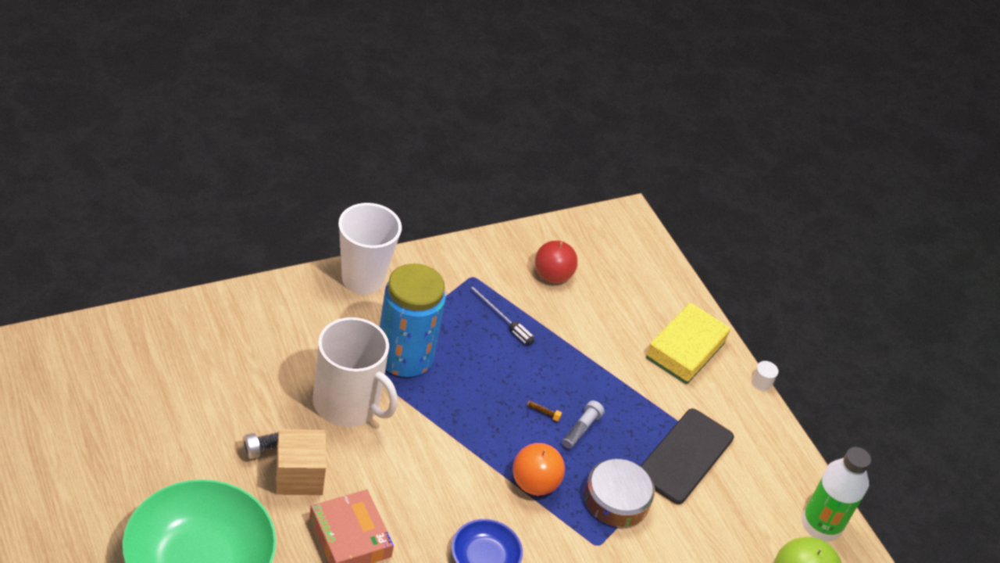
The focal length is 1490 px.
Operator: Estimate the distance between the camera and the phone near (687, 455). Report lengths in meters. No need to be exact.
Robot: around 1.9 metres
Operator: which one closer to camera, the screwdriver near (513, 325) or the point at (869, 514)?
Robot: the screwdriver near (513, 325)
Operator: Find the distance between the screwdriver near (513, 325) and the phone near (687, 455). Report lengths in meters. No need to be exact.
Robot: around 0.3 metres
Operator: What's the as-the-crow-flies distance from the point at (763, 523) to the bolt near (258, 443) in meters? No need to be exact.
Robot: around 0.6 metres
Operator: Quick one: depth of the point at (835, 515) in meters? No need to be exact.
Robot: around 1.8 metres
